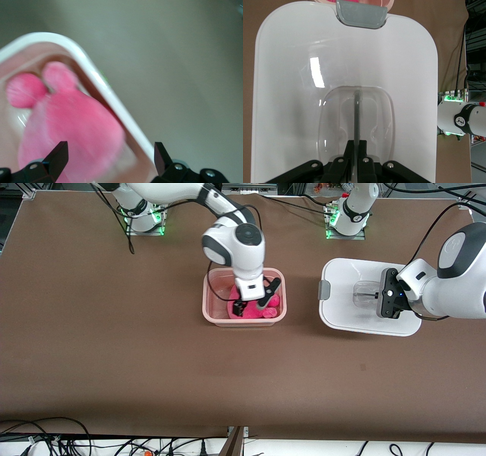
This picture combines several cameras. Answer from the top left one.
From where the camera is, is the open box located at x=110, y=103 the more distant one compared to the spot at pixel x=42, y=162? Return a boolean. true
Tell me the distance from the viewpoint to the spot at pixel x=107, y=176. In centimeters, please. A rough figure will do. 35 centimeters or so.
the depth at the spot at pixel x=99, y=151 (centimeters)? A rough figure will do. Maybe 22 centimeters.
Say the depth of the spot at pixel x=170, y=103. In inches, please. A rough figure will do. I'd estimate 15 inches.
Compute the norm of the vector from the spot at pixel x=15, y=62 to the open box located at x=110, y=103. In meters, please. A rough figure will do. That's roughly 0.16 meters.
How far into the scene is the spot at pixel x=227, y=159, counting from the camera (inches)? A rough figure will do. Somewhere near 16 inches.
